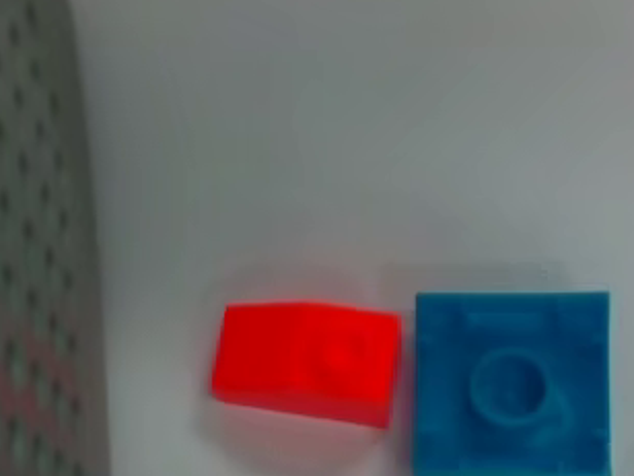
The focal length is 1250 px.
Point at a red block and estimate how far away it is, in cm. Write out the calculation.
Pixel: (307, 359)
Opposite edges: (217, 344), (398, 372)
Apparent span = √((398 - 217)² + (372 - 344)²) = 183 px
Real span ≈ 3.3 cm
Depth = focal length · real span / apparent span = 1250 · 3.3 / 183 = 22.5 cm
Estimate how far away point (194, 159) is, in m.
0.239
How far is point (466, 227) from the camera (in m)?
0.228
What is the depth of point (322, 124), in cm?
23.7
